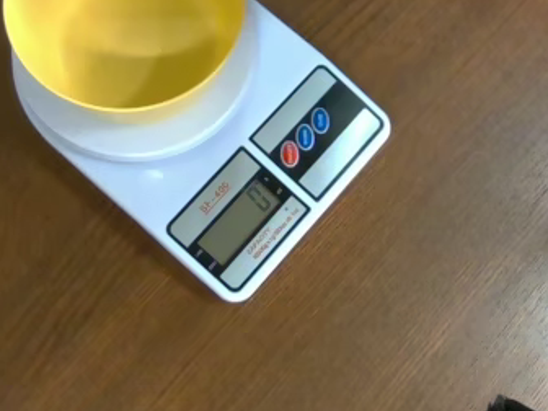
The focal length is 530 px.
Prompt: Under 150 mm from the camera, the surface at column 393, row 190? (yes/no)
Response: no

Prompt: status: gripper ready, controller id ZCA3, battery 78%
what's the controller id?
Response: it's ZCA3

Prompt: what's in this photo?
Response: a white digital kitchen scale with a yellow bowl on top, sitting on a brown wood-grain surface.

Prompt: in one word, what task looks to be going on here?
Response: weighing

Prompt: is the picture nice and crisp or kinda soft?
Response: it's a bit soft and low-res, though the main shapes are still clear.

Prompt: Give the depth of the scale @ column 242, row 209 relative to the camera. [millimeters] Roughly is fine.
Response: ~310 mm

